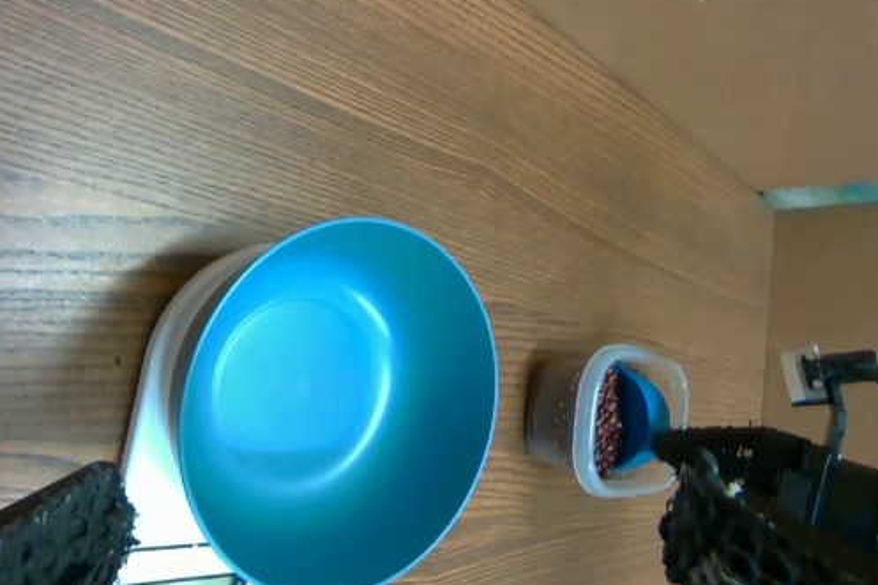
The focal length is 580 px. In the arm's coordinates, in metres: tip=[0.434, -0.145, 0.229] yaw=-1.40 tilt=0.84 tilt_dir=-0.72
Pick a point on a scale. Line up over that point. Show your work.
Scale: at (175, 575)
Spot straight below the gripper: (84, 373)
Gap right in the image ≈ 0.039 m
Gap up in the image ≈ -0.100 m
Image right, in the arm's axes = (cos(yaw), sin(yaw)) = (cos(-1.40), sin(-1.40)) = (0.170, -0.985)
Image up, in the arm's axes = (-sin(yaw), cos(yaw)) = (0.985, 0.170)
Move = gap right · image right + gap up · image up = 0.039 · (0.170, -0.985) + (-0.100) · (0.985, 0.170) = (-0.092, -0.055) m
New position = tip + move = (0.434, -0.145) + (-0.092, -0.055) = (0.342, -0.200) m
Length of the move = √((-0.092)² + (-0.055)²) = 0.107 m
Lined up before the move (within 0.02 m)? 0.107 ≥ 0.02, so no
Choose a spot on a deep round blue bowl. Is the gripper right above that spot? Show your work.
Deep round blue bowl: at (336, 423)
Spot straight below the gripper: (84, 373)
Gap right in the image ≈ 0.116 m
Gap up in the image ≈ -0.031 m
Image right, in the arm's axes = (cos(yaw), sin(yaw)) = (cos(-1.40), sin(-1.40)) = (0.170, -0.985)
Image up, in the arm's axes = (-sin(yaw), cos(yaw)) = (0.985, 0.170)
Move = gap right · image right + gap up · image up = 0.116 · (0.170, -0.985) + (-0.031) · (0.985, 0.170) = (-0.011, -0.120) m
New position = tip + move = (0.434, -0.145) + (-0.011, -0.120) = (0.423, -0.265) m
Length of the move = √((-0.011)² + (-0.120)²) = 0.121 m
Lined up (within 0.02 m)? 0.121 ≥ 0.02, so no
